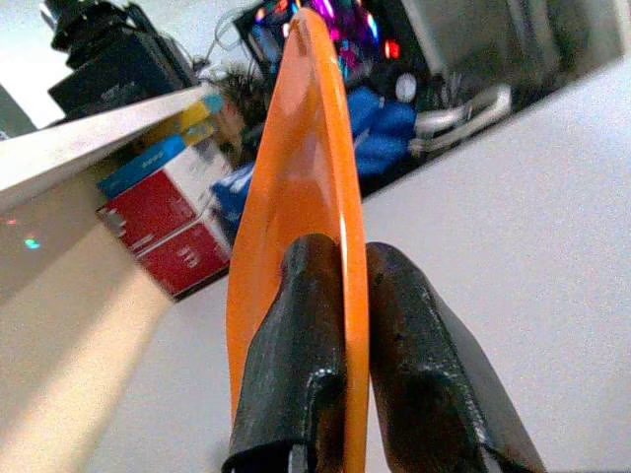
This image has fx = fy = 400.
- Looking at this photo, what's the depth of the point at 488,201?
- Roughly 45cm.
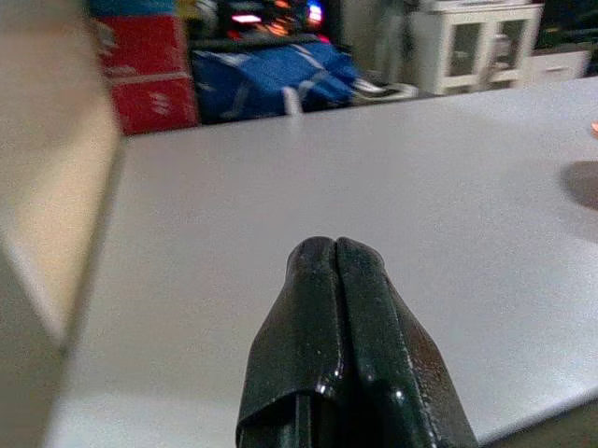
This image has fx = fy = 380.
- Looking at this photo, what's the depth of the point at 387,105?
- Roughly 85cm.
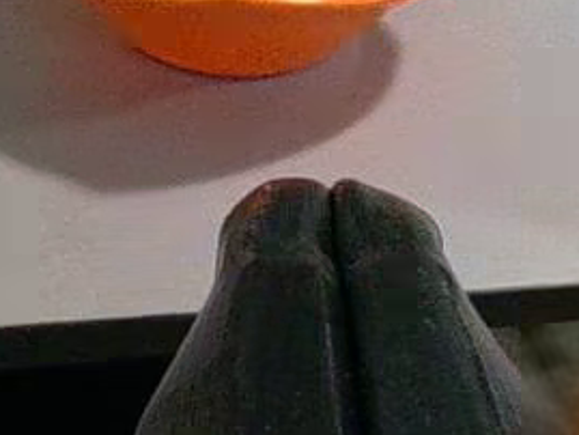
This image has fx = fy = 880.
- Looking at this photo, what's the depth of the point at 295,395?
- Roughly 6cm.
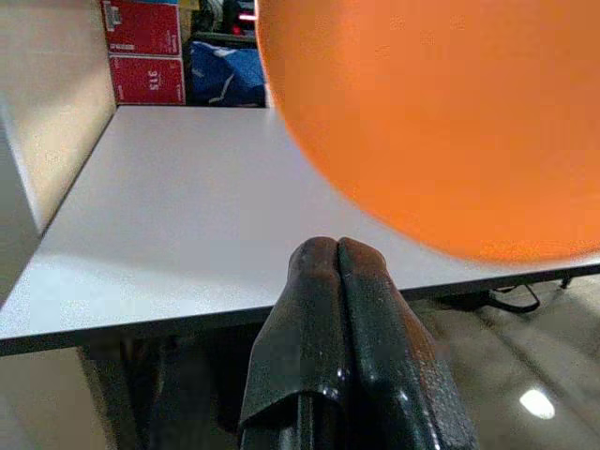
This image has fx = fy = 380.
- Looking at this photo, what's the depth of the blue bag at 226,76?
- Roughly 89cm.
